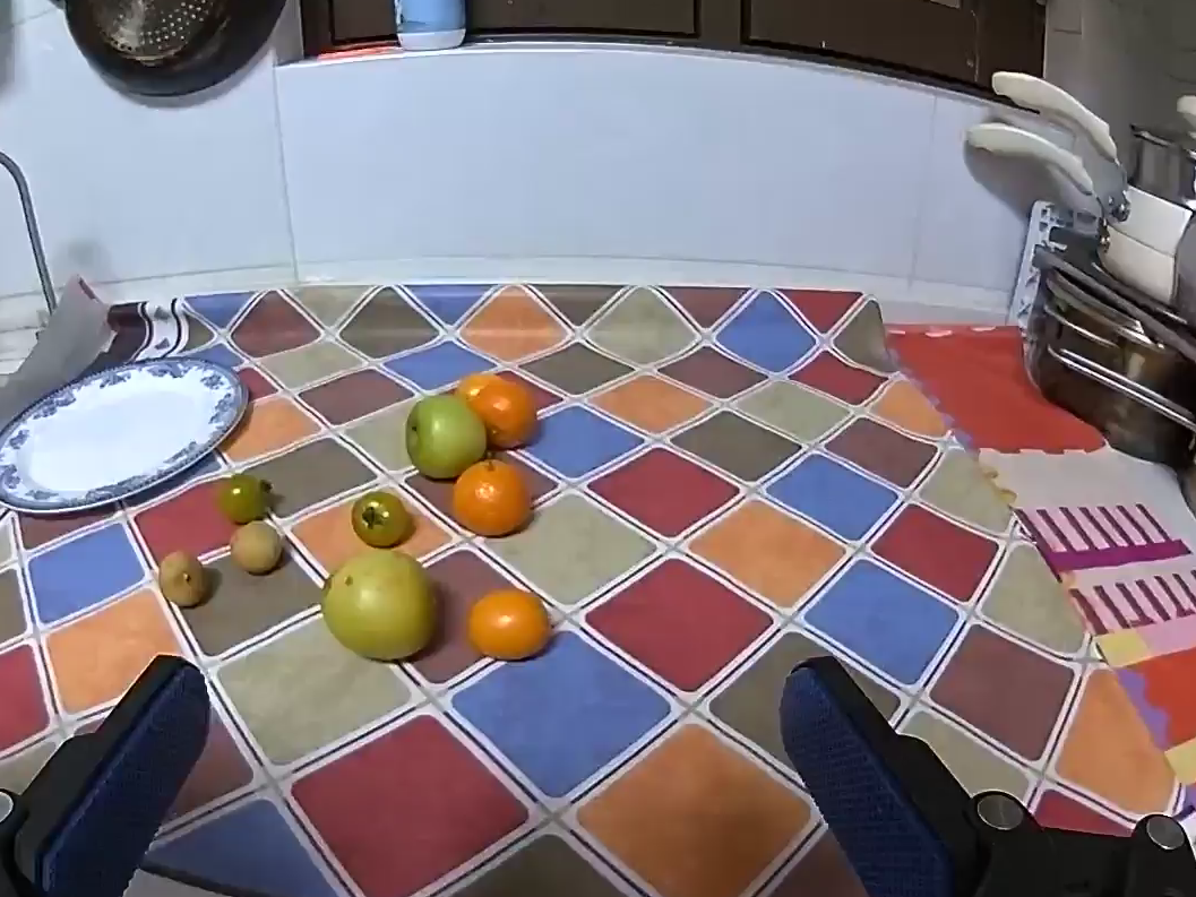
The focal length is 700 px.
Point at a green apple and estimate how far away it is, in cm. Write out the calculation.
Location: (442, 437)
Opposite edges: (409, 459), (475, 413)
Span in pixels = sqrt((475 - 409)^2 + (459 - 413)^2) = 80 px
Real span: about 4.7 cm
Distance = focal length * real span / span in pixels = 700 * 4.7 / 80 = 41.1 cm
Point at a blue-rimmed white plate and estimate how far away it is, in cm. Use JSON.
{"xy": [129, 427], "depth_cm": 48.6}
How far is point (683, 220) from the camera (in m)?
0.574
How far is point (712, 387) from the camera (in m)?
0.516
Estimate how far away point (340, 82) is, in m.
0.523
